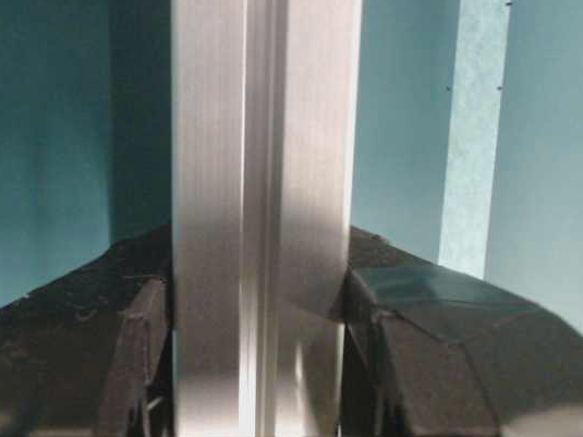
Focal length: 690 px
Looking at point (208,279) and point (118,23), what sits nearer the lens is point (208,279).
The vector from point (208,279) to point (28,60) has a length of 8.7 centimeters.
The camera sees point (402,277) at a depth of 10.5 centimeters.
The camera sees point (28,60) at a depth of 16.5 centimeters.
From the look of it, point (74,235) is 17.6 centimeters from the camera.
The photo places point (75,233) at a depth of 17.6 centimeters.
